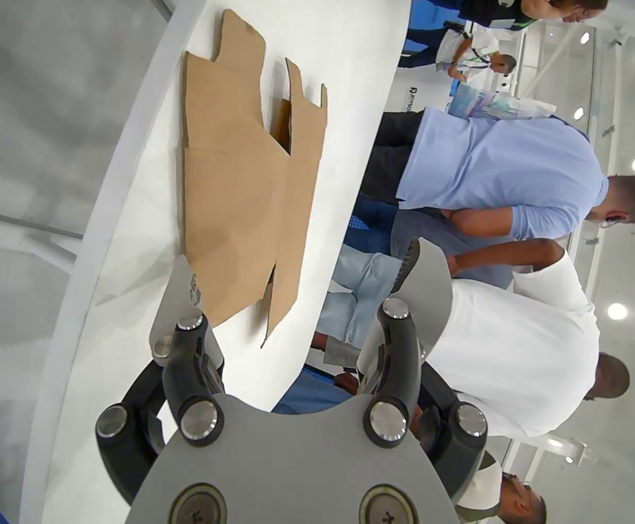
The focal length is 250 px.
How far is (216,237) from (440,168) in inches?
40.61

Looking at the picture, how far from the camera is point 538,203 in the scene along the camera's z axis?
0.85 meters

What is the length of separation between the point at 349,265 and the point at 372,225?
29.40 inches

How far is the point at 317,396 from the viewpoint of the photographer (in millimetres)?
1192

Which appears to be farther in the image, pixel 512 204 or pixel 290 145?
pixel 512 204

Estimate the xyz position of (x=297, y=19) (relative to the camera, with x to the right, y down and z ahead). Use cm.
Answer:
(-1.5, -17.5, 16.4)

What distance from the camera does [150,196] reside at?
10.5 centimetres

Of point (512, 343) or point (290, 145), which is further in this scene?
point (512, 343)

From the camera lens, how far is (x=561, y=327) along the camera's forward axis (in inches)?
29.79

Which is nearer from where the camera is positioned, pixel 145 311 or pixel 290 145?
pixel 145 311

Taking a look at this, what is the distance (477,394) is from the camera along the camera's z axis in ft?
2.80

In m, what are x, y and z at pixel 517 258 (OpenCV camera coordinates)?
(0.647, -0.010, 0.807)

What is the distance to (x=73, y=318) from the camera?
0.10m

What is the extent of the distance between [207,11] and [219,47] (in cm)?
1.5

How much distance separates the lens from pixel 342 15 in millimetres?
232

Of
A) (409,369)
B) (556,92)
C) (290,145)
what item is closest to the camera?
(409,369)

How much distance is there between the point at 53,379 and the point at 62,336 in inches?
0.73

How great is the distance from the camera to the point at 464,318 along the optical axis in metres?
0.84

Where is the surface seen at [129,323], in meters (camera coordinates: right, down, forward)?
(-0.091, 0.029, 0.117)

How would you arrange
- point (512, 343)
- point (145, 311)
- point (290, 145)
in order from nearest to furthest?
point (145, 311) → point (290, 145) → point (512, 343)

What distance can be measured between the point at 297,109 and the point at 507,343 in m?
0.94

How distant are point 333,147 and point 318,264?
0.21m

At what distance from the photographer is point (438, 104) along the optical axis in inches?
123.19
